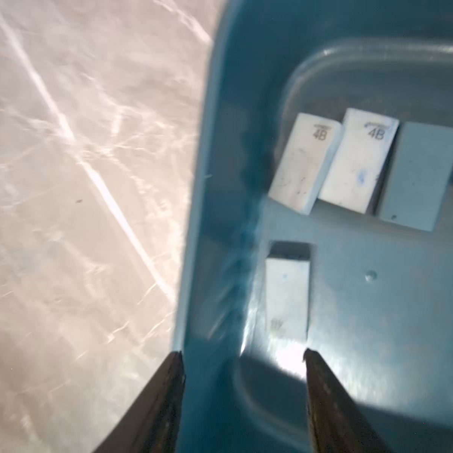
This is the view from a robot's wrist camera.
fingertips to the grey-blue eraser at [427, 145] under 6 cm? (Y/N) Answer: N
